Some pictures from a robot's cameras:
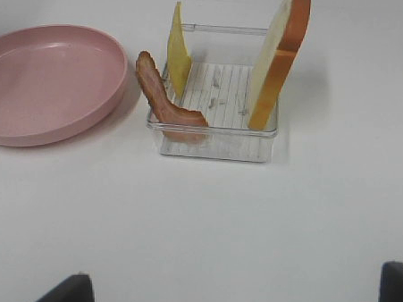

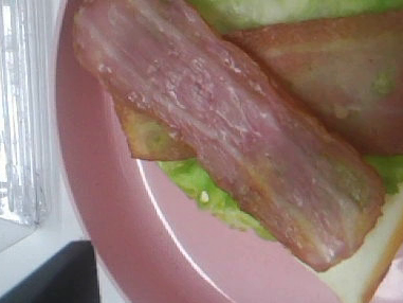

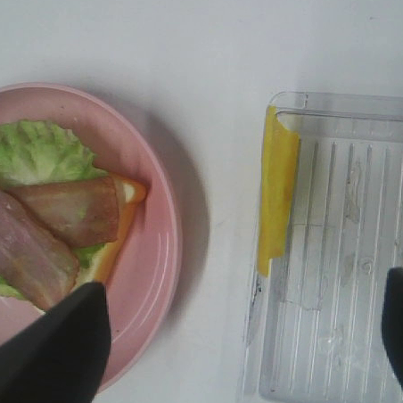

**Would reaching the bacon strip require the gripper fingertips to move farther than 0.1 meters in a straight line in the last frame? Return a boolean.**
true

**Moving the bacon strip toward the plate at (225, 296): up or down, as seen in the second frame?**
down

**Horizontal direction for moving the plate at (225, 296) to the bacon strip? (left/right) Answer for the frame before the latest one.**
right

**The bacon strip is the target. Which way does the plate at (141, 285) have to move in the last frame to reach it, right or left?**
left

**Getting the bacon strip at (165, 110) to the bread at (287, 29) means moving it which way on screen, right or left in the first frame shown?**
right

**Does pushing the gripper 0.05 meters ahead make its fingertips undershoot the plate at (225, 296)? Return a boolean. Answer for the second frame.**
true

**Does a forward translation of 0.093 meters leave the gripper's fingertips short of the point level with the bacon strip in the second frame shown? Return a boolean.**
false

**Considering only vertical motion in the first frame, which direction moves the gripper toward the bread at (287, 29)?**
up

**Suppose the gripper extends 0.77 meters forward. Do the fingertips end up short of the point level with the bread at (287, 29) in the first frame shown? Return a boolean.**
false

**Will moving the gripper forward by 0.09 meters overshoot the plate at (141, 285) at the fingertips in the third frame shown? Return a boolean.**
false

